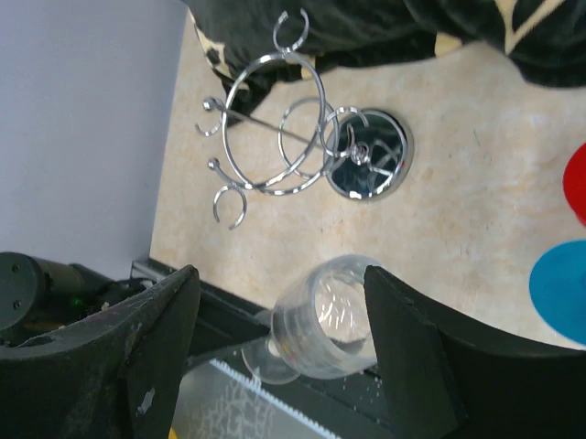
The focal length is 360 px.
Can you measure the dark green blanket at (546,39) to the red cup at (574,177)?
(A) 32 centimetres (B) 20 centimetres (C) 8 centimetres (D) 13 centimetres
B

